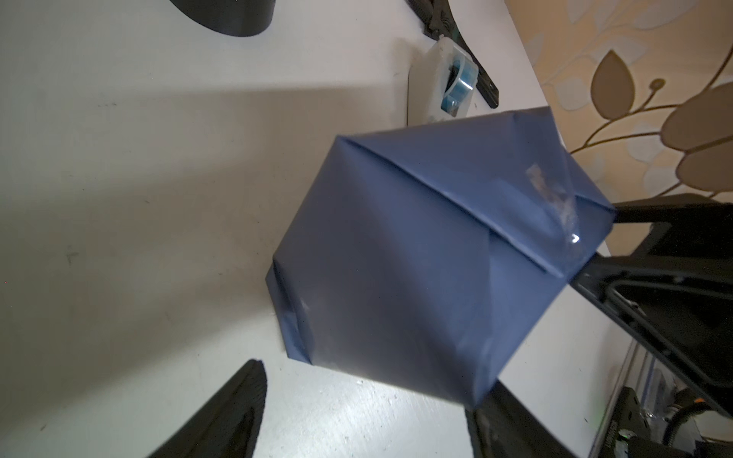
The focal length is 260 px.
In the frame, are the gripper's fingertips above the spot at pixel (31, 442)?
yes

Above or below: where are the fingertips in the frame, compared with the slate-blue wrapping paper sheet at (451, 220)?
below

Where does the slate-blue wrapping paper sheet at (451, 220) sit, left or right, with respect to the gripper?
right

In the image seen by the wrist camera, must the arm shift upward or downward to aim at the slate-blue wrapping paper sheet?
up

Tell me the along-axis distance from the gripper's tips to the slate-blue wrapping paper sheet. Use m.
about 0.012 m

